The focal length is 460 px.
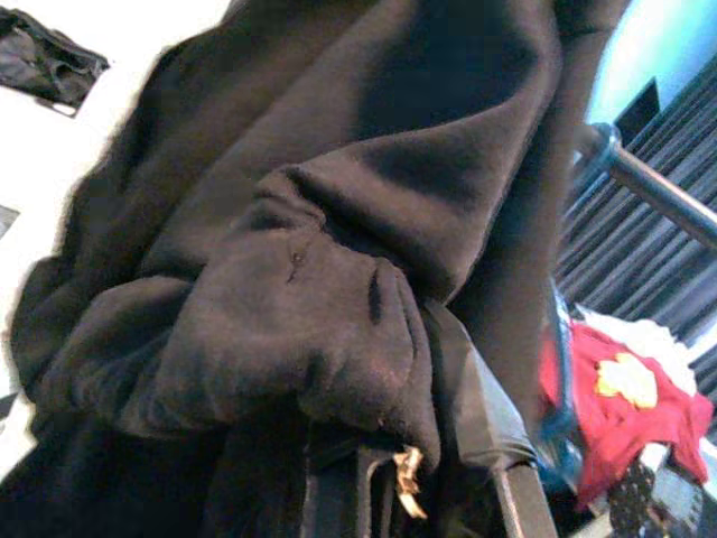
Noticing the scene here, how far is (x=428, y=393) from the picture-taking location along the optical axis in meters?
0.066

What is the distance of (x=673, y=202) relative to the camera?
29.5cm

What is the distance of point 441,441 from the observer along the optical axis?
0.066 metres

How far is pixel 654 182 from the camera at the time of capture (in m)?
0.303

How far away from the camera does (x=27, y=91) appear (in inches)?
40.29

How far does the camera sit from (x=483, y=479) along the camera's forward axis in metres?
0.060

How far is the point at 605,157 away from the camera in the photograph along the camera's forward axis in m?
0.311

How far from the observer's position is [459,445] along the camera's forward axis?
62 millimetres
